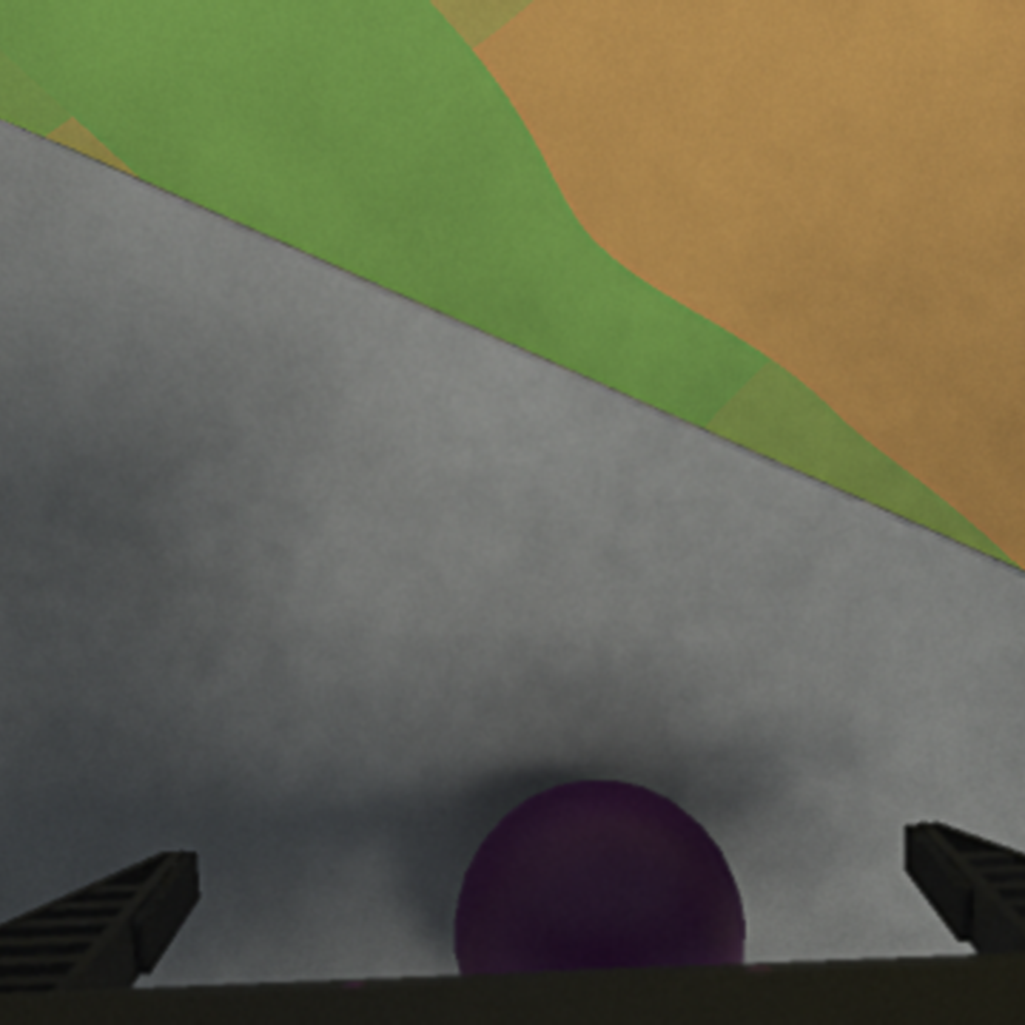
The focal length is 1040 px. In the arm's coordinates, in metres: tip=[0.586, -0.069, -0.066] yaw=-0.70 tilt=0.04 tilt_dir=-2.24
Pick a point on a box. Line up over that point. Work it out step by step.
Box: pixel (380, 630)
Where the gripper would land: (552, 846)
Gap right in the picture ≈ -0.026 m
Gap up in the picture ≈ 0.022 m
Picture right, in the arm's axes = (cos(yaw), sin(yaw)) = (cos(-0.70), sin(-0.70)) = (0.765, -0.644)
Picture up, in the arm's axes = (-sin(yaw), cos(yaw)) = (0.644, 0.765)
Move = gap right · picture right + gap up · picture up = -0.026 · (0.765, -0.644) + 0.022 · (0.644, 0.765) = (-0.006, 0.034) m
Goal = tip + move = (0.586, -0.069) + (-0.006, 0.034) = (0.580, -0.035) m
Distance to move = √((-0.006)² + 0.034²) = 0.035 m
Lined up already (within 0.02 m)? 0.035 ≥ 0.02, so no
